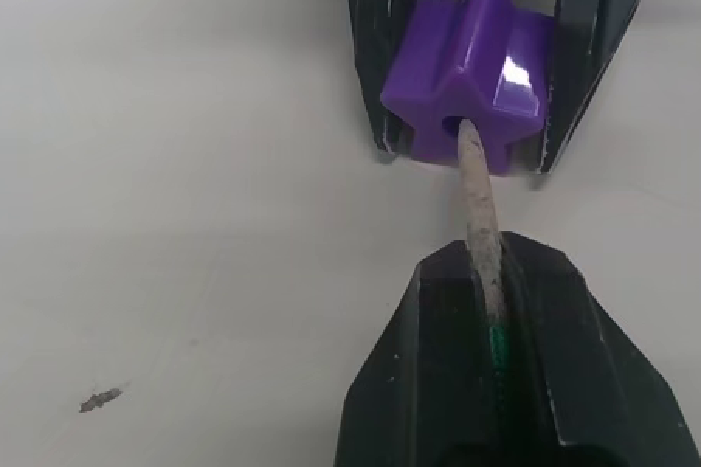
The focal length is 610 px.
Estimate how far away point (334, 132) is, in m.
0.139
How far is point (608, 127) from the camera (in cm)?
13.7
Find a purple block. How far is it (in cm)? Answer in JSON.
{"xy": [470, 75], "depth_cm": 10.9}
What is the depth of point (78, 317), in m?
0.120
